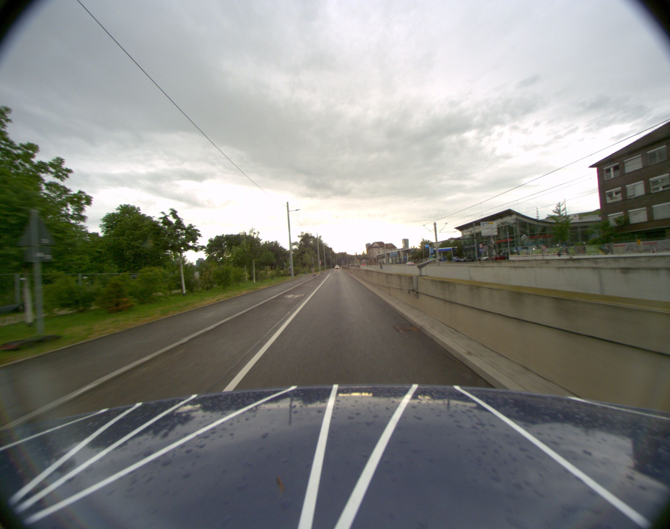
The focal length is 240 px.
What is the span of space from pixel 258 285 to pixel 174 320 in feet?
49.7

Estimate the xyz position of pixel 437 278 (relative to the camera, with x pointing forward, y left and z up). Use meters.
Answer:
(27.71, -11.95, -1.35)

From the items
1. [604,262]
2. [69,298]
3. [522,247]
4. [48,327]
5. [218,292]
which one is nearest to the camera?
[48,327]

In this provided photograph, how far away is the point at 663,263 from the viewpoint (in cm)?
1536

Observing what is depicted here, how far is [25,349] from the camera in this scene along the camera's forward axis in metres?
4.78

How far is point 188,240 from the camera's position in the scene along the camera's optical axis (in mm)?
13841

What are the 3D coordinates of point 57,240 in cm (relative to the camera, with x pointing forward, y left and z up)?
(649, 770, 75)

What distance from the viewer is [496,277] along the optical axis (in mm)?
17448

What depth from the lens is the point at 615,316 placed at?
394 inches

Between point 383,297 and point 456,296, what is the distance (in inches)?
245

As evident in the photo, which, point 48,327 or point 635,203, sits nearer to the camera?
point 48,327

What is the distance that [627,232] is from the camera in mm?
35732

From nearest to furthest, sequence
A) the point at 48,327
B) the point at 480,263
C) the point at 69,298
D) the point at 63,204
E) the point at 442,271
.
the point at 63,204 → the point at 48,327 → the point at 69,298 → the point at 442,271 → the point at 480,263

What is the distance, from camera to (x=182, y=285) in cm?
1659

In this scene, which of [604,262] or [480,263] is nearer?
[604,262]

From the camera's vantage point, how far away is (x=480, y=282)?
63.9 feet

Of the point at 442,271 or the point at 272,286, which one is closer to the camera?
the point at 272,286

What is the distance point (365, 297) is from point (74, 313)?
12.5 m

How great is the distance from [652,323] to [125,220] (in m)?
61.6

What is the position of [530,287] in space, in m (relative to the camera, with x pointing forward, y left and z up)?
(14.40, -11.85, -1.25)

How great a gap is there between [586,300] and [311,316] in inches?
514

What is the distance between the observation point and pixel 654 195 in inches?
1285

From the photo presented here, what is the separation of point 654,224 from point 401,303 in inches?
1932
